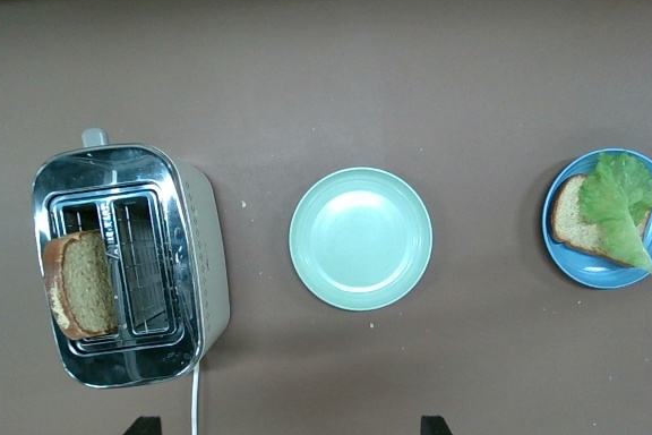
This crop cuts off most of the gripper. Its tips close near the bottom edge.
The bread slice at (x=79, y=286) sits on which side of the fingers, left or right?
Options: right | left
left
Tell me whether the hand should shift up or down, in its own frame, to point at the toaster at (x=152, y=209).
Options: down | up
up
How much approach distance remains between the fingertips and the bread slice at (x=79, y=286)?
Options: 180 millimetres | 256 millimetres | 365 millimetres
256 millimetres
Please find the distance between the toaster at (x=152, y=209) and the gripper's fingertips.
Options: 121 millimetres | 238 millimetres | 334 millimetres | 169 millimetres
334 millimetres
